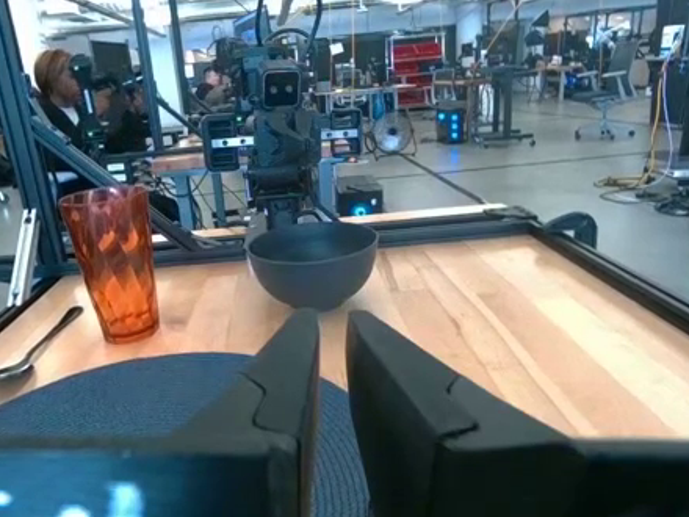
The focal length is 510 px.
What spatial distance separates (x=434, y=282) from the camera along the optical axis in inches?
25.06

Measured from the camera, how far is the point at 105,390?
44.2cm

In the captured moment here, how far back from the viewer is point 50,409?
1.368 ft

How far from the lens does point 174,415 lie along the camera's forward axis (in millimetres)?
407

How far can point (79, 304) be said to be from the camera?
0.62 meters

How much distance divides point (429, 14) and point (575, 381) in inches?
169.41

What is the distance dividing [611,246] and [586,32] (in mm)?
2537

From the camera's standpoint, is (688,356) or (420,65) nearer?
(688,356)

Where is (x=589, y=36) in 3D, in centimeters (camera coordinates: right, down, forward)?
(197.9, -180.9, 437.7)

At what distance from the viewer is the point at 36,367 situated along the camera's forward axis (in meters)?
0.48

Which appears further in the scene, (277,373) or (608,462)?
(277,373)

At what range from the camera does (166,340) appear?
52.6 cm

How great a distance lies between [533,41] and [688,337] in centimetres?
446.7

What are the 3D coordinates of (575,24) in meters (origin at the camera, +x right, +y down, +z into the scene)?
(1.858, -1.905, 4.347)

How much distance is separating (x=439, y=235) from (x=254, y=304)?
328 millimetres

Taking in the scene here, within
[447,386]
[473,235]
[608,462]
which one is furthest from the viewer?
[473,235]

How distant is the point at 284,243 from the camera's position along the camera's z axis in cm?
66.2

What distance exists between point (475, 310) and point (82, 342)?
1.398 ft

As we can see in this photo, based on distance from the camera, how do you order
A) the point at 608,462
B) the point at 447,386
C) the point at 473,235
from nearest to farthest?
the point at 608,462 → the point at 447,386 → the point at 473,235

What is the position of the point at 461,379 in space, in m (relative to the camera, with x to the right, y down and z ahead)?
(0.016, 0.017, 0.075)

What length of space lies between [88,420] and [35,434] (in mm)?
41

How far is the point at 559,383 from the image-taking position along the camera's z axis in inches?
17.20

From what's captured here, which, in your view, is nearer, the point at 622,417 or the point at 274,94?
the point at 622,417
